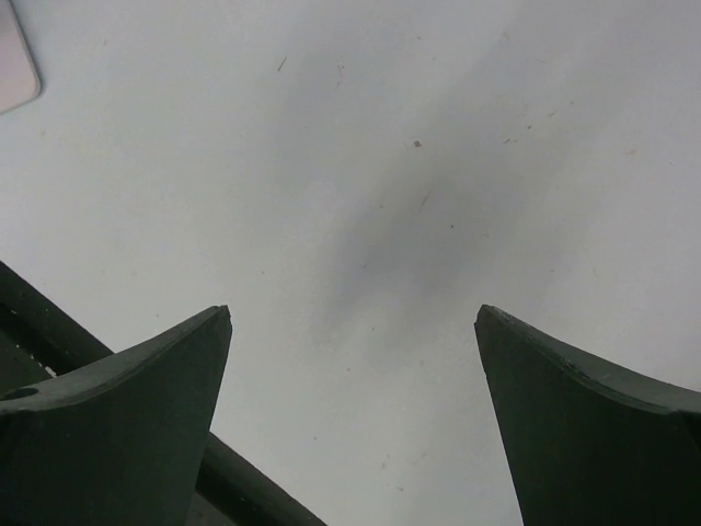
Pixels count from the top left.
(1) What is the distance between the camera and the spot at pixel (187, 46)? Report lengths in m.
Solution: 0.290
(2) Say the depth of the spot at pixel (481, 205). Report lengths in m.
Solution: 0.278
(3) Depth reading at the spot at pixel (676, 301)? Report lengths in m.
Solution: 0.269
